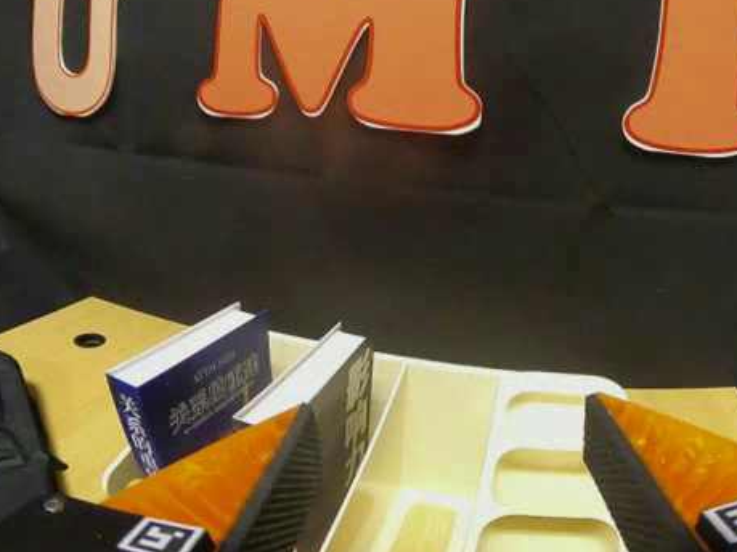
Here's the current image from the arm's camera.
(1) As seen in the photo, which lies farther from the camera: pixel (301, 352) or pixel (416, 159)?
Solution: pixel (416, 159)
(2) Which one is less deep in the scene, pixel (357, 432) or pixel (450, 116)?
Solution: pixel (357, 432)
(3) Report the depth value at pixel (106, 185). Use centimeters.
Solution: 74.2 cm
